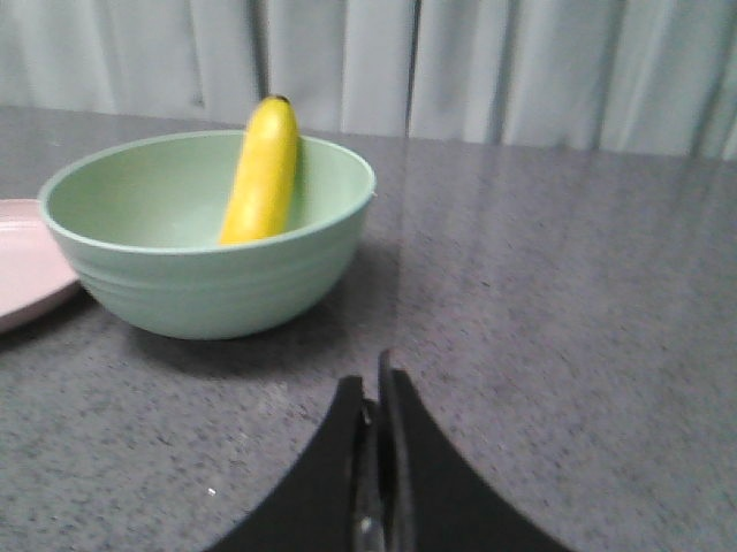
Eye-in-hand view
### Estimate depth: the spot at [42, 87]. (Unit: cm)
Approximately 83.0 cm.

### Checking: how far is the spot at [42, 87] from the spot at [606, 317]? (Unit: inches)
Approximately 32.4 in.

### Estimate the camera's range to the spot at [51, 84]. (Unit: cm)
Approximately 82.4 cm.

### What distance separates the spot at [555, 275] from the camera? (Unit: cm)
Approximately 44.3 cm.

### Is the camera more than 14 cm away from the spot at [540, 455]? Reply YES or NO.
YES.

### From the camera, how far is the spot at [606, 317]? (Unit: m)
Approximately 0.394 m.

